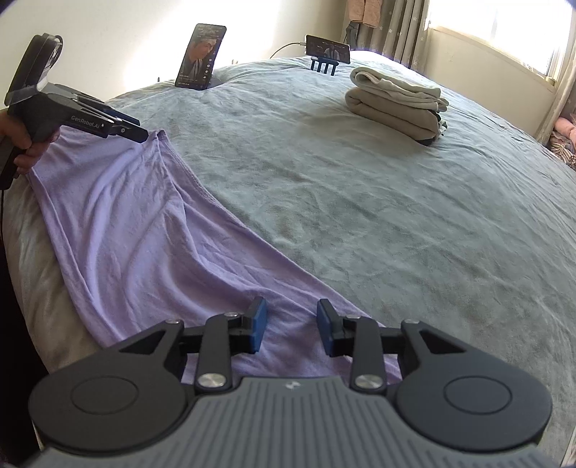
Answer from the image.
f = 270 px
[INFO] the purple garment located at (144, 234) depth estimate: 20.1 cm.
[INFO] the spot at pixel (157, 78) distance to camera: 101.0 cm.
[INFO] distance the spot at pixel (454, 95) to the purple garment located at (144, 234): 145.6 cm.
[INFO] the spot at pixel (134, 328) → the spot at pixel (392, 294) length: 18.6 cm.
[INFO] spatial distance the spot at pixel (415, 295) to the spot at pixel (105, 93): 128.9 cm.
[INFO] range to the spot at pixel (415, 295): 19.6 cm.
[INFO] distance camera to the spot at pixel (134, 328): 14.2 cm.
